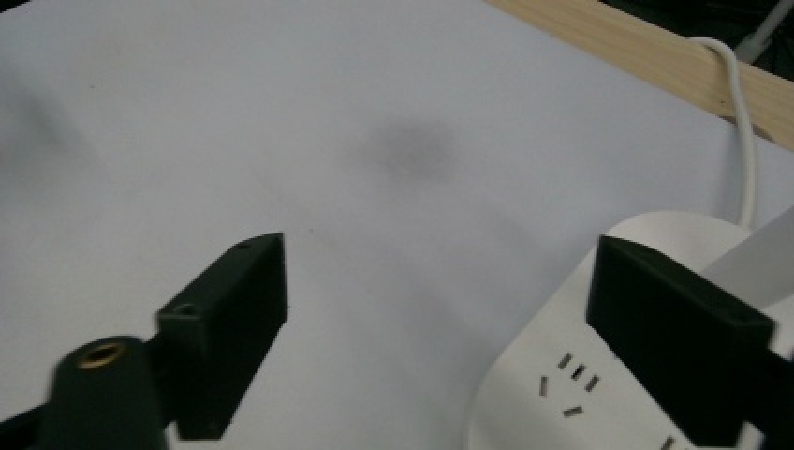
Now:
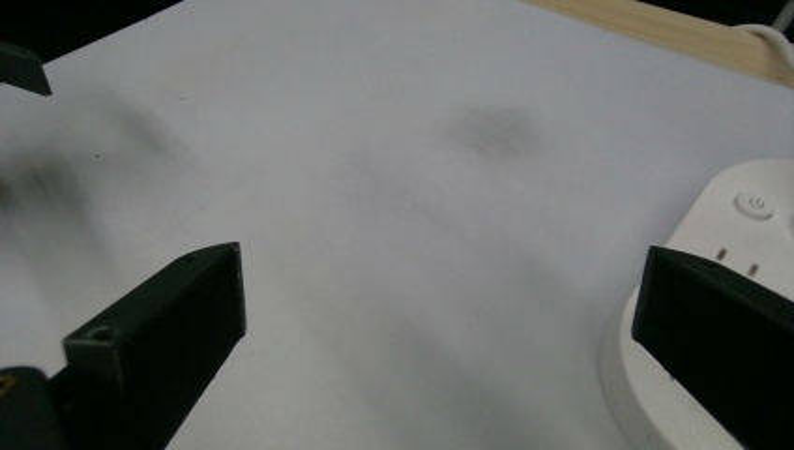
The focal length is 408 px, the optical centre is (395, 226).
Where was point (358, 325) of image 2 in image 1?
hidden
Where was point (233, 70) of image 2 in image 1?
[150, 53]
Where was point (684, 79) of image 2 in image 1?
[623, 99]
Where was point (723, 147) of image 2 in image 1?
[646, 183]
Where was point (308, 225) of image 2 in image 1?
[196, 245]
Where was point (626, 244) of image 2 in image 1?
[520, 291]
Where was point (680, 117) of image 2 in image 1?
[609, 144]
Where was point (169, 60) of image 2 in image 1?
[84, 36]
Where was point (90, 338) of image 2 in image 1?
on the gripper
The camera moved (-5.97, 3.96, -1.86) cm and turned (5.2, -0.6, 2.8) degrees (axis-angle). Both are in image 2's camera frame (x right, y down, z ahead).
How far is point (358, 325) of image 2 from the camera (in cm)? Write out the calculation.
Same point in image 1: hidden, so can't triangulate
Depth by eye ~ 21.7 cm
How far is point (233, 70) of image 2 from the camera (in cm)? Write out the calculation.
Same point in image 1: (150, 53)
Lens distortion: small
With the camera's turn undone = (150, 53) rotated by (-5.2, 0.6, -2.8) degrees = (156, 108)
Parallax in x = 156 - 233 = -77 px
Pixels from centre = 156 - 395 = -239 px
Depth = (focal length * move right - pixels from centre * move ahead) / parallax = (408 * (-5.97) - (-239) * (-1.86)) / (-77) = (-2435.76 - 444.54) / (-77) = -2880.3 / (-77) = 37.4 cm
